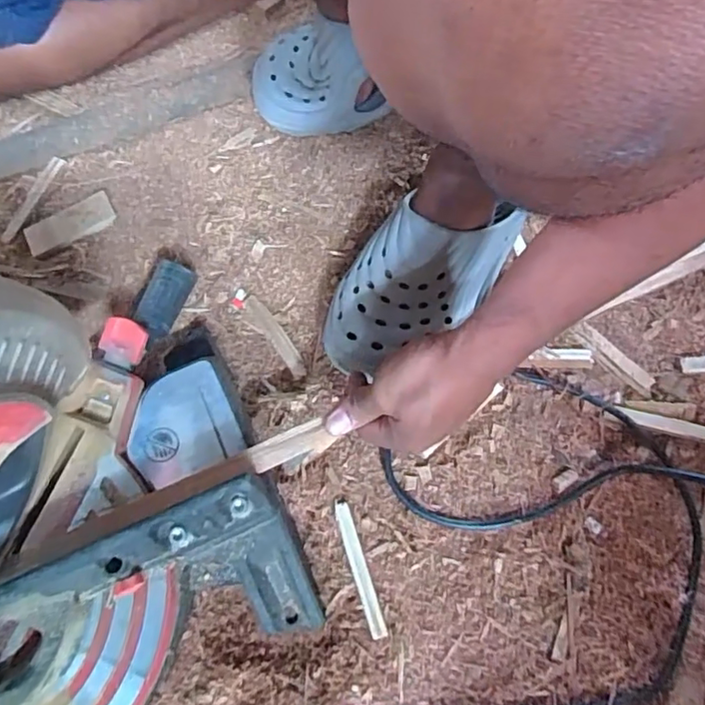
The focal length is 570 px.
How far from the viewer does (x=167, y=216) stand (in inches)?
23.21

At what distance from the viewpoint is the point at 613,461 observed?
20.87 inches

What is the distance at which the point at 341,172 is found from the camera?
60.3 cm

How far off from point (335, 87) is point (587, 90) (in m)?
0.511

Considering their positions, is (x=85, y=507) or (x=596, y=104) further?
(x=85, y=507)

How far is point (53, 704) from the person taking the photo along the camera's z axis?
0.416 meters

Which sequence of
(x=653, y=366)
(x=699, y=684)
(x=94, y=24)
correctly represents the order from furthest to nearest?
(x=653, y=366) > (x=699, y=684) > (x=94, y=24)

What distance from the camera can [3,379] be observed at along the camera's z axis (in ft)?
1.013

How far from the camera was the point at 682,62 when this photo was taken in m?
0.103

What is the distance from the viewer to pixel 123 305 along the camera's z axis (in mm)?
560

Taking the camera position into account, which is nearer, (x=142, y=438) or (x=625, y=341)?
(x=142, y=438)

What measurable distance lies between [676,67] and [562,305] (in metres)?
0.238

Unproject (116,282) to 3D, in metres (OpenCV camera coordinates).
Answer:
(-0.235, -0.071, 0.564)

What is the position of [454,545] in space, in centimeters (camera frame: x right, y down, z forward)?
(9.0, 16.8, 50.6)

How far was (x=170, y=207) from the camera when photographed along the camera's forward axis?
1.948 ft

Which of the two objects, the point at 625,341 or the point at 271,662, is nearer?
the point at 271,662

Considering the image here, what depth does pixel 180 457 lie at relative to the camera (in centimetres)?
46.1

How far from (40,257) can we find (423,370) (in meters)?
0.418

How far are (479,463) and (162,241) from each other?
384 mm

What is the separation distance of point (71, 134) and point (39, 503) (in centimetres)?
39.7

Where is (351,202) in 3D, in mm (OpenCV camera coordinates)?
(-1, -160, 594)

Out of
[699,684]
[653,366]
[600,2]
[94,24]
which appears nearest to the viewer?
[600,2]

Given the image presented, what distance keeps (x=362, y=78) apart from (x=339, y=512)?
16.66 inches
